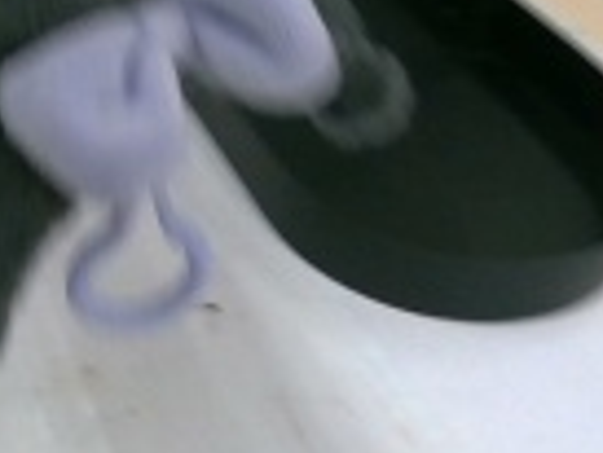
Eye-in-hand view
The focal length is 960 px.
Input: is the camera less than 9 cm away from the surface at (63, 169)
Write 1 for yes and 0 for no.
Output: 0
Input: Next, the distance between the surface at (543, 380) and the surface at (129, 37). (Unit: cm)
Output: 23.7
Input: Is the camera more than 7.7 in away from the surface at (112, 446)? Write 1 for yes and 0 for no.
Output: 1
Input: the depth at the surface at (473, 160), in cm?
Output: 41.0
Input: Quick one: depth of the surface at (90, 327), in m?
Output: 0.311
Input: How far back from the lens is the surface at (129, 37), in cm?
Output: 12.8
